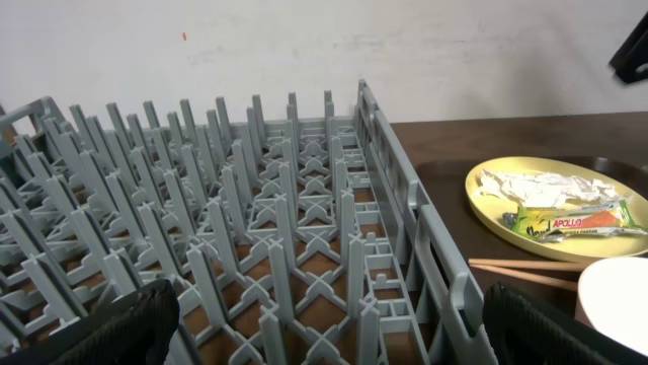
How far does the arm still need to advance before the fingertips are even with the dish rack near x=255, y=212? (Unit: m) -> Around 0.252 meters forward.
Estimate the left/right move needed to align the gripper with the brown tray near x=441, y=173. (Unit: m) -> 0.156 meters to the right or so.
Is the brown tray near x=441, y=173 beyond where the jaws end up after a 0.2 meters advance along their pointing direction? -> yes
The gripper needs to line up with the yellow plate near x=583, y=248; what side-to-side move does that take? (Unit: m) -> I'd say 0.252 meters to the right.
Determine if the dish rack near x=255, y=212 is positioned left of the end effector. -> yes
how far away is the yellow plate near x=583, y=248 from the camera in this shot
(Unit: m) -> Around 0.318 meters.
